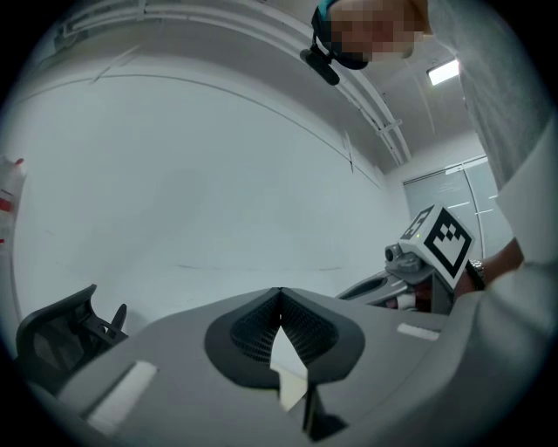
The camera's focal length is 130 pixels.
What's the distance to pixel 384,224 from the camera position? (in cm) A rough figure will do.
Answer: about 152 cm
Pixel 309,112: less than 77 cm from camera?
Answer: no
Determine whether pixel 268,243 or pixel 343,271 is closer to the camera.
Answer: pixel 268,243
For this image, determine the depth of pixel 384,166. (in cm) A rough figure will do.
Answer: about 201 cm
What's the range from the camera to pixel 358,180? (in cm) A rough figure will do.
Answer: about 129 cm
